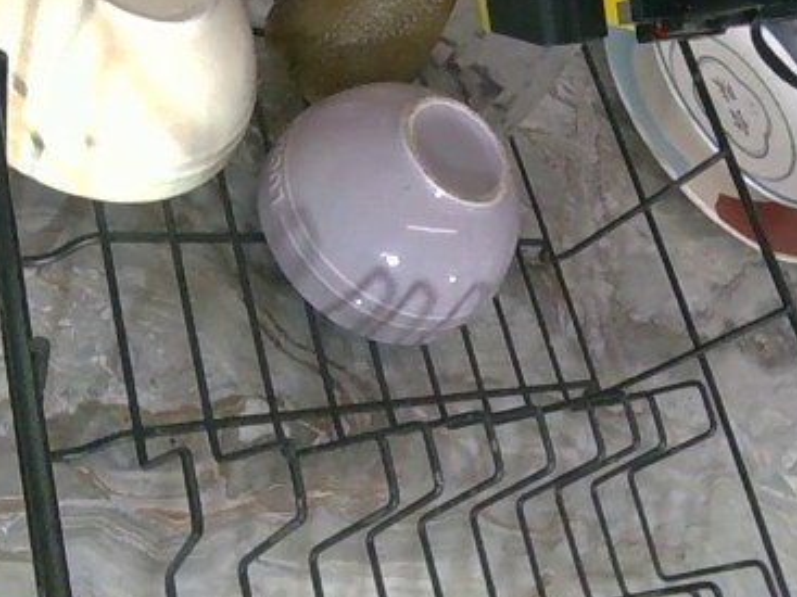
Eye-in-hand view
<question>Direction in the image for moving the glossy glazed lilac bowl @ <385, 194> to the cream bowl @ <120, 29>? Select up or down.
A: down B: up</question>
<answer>B: up</answer>
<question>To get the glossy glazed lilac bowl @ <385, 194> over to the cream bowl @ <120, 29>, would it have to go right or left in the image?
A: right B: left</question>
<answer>B: left</answer>
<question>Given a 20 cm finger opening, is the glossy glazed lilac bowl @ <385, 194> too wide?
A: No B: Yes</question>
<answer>A: No</answer>
